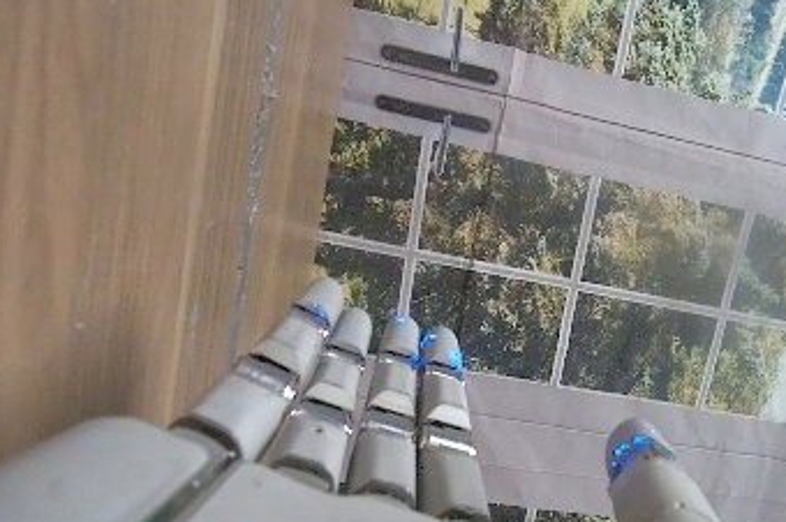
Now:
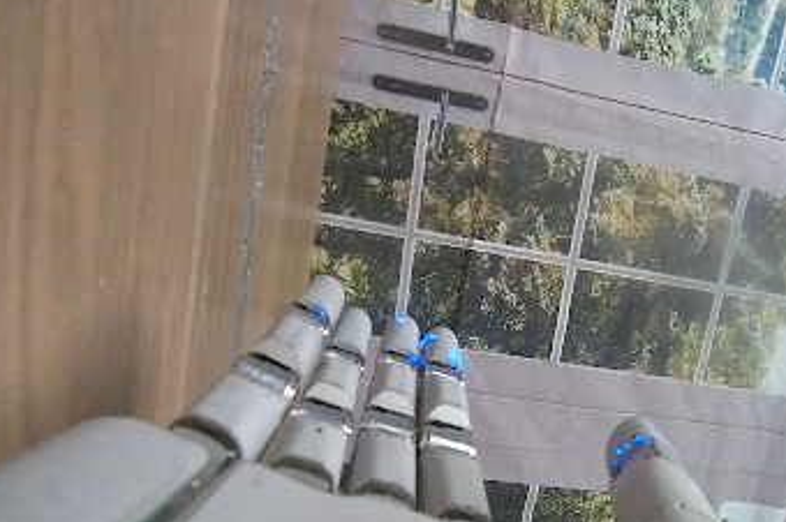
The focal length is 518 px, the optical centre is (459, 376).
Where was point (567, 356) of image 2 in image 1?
[567, 379]
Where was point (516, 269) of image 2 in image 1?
[517, 290]
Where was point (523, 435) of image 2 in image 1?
[522, 458]
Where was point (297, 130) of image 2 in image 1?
[297, 148]
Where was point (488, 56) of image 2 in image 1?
[493, 78]
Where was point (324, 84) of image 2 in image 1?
[327, 103]
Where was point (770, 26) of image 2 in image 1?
[777, 53]
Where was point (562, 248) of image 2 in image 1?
[564, 270]
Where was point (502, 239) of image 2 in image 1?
[503, 260]
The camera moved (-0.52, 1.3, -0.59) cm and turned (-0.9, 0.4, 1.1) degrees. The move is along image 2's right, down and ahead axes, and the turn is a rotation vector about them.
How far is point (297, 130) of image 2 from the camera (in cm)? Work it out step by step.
Match in image 1: (297, 148)
Lens distortion: small, but non-square pixels can throw off triangulation
Depth by eye ≈ 40.7 cm
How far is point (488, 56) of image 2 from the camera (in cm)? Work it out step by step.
Match in image 1: (493, 78)
Lens distortion: small, but non-square pixels can throw off triangulation
Depth by eye ≈ 55.6 cm
